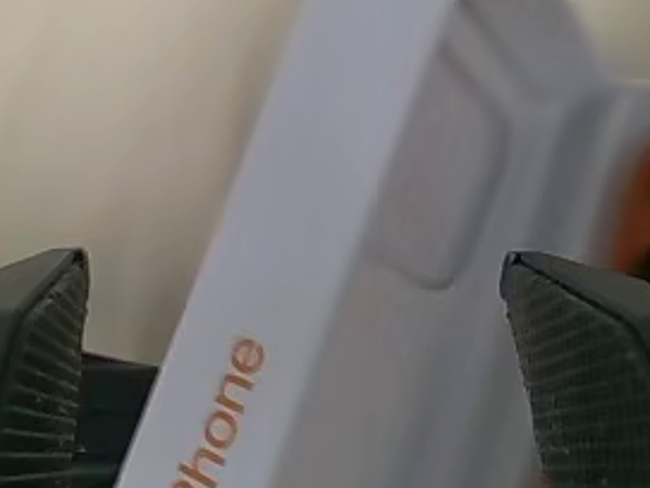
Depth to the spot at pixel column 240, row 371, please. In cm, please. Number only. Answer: 14.4
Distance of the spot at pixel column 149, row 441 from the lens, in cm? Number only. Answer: 14.8
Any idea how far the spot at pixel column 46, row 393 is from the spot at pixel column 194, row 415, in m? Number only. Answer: 0.069
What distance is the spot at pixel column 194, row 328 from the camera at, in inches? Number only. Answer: 5.9
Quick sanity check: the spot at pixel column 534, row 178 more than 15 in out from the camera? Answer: No
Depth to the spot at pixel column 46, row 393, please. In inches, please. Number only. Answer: 3.1
